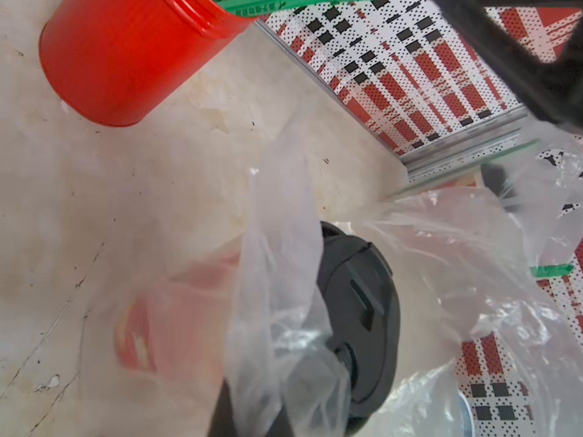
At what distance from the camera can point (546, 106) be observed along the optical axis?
163 mm

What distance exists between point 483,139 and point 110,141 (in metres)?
0.744

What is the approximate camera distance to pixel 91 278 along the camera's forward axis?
27.6 cm

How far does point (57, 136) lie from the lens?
0.278m

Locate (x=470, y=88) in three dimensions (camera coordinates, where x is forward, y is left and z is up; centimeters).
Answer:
(75.5, -32.4, 22.7)

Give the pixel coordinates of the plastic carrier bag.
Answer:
(472, 249)

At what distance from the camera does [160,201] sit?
34.0 centimetres

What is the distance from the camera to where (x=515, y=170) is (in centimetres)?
59.4

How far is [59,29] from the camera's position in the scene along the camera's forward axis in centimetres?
26.4

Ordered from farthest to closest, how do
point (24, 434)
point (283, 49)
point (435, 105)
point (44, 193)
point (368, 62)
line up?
point (435, 105), point (368, 62), point (283, 49), point (44, 193), point (24, 434)

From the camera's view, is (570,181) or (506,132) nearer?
(570,181)

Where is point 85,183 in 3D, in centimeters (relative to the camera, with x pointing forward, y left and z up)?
(28.8, 15.8, 2.6)

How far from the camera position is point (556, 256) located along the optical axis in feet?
1.731

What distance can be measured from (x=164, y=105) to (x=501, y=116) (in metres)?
0.690

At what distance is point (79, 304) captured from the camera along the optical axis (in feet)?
0.871

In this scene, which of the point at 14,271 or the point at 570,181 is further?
the point at 570,181

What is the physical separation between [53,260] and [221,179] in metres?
0.186

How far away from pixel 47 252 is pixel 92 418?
10.4 centimetres
